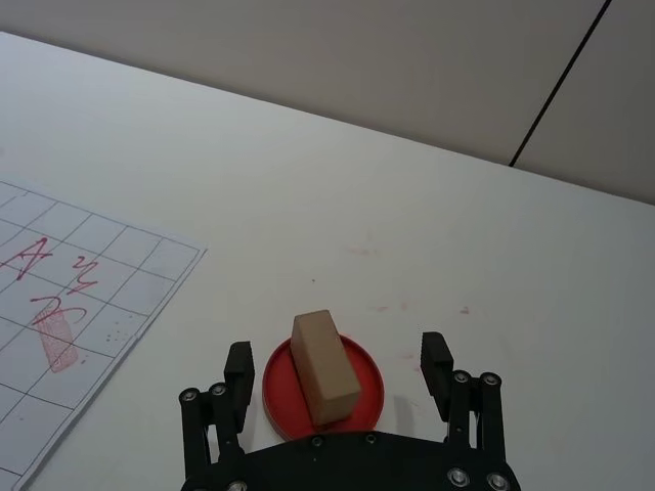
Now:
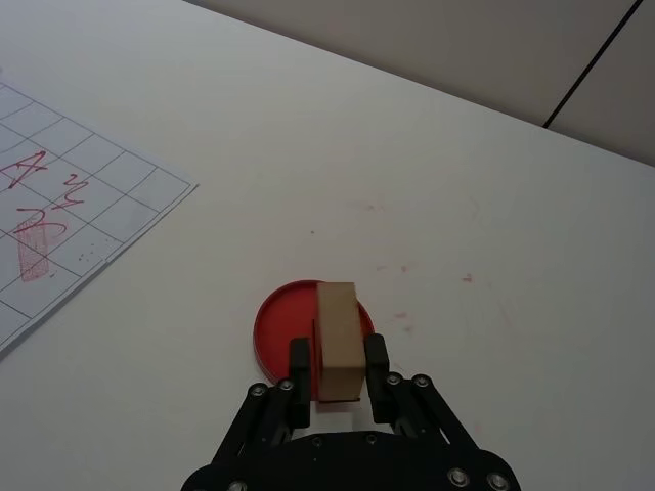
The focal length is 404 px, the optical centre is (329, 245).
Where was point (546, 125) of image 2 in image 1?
[511, 164]
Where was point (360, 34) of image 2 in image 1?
[334, 95]
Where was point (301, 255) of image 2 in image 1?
[304, 304]
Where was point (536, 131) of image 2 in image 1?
[506, 170]
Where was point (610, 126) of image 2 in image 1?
[568, 161]
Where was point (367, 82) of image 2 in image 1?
[347, 137]
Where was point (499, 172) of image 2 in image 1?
[479, 210]
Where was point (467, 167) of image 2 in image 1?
[448, 208]
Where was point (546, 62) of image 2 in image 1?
[504, 110]
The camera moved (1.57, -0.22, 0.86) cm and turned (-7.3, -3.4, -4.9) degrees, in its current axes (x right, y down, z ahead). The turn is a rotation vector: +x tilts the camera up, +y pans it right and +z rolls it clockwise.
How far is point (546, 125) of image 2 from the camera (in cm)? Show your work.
Same point in image 1: (511, 164)
Lens distortion: small
With the camera's turn undone = (511, 164) rotated by (7.3, 3.4, 4.9) degrees = (556, 124)
Shift in x = 556 - 546 = 10 px
Pixels from centre = 556 - 329 = 227 px
Depth = (focal length * move right - pixels from centre * move ahead) / shift = (404 * 1.57 - 227 * 0.86) / 10 = (634.28 - 195.22) / 10 = 439.06 / 10 = 43.9 cm
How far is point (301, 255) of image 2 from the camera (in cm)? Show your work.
Same point in image 1: (304, 304)
Lens distortion: small
With the camera's turn undone = (304, 304) rotated by (7.3, 3.4, 4.9) degrees = (325, 251)
Shift in x = 325 - 301 = 24 px
Pixels from centre = 325 - 329 = -4 px
Depth = (focal length * move right - pixels from centre * move ahead) / shift = (404 * 1.57 - (-4) * 0.86) / 24 = (634.28 - (-3.44)) / 24 = 637.72 / 24 = 26.6 cm
